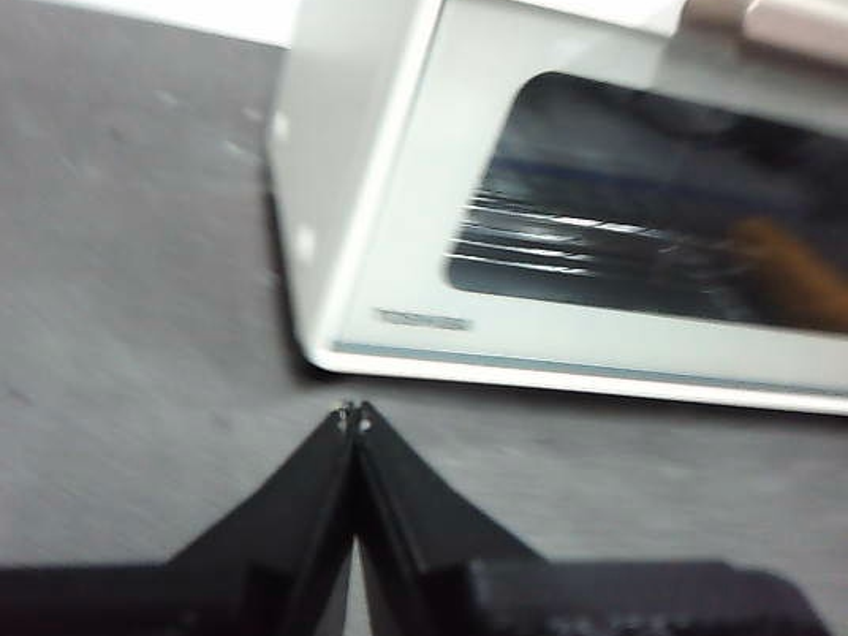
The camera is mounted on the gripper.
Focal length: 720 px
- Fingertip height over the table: 115 mm
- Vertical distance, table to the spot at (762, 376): 42 mm
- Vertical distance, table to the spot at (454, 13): 166 mm
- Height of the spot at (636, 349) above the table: 50 mm
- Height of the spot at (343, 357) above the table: 34 mm
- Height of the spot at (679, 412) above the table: 0 mm
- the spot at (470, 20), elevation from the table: 164 mm
